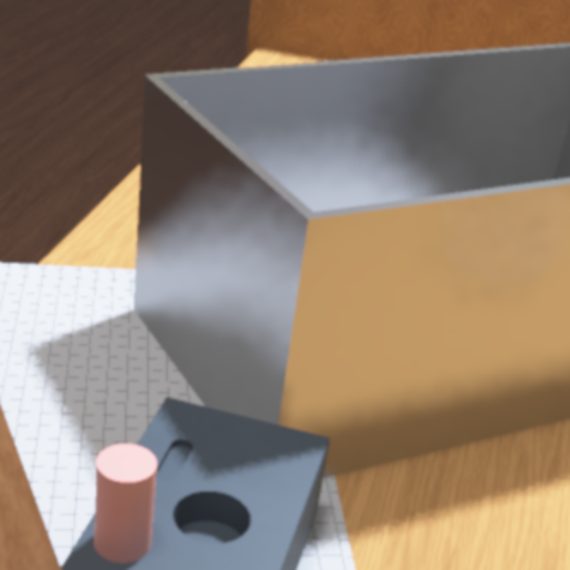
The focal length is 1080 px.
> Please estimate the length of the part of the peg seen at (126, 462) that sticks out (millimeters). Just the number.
37
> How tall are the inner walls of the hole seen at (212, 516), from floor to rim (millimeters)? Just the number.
16
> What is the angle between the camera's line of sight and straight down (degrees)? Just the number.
61
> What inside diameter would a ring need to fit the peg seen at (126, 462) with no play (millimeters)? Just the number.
21
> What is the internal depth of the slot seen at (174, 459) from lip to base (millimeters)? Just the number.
4
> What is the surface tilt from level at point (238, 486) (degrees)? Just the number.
1
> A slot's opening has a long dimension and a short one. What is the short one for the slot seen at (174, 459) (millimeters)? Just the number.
9
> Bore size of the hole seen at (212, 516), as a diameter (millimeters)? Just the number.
30
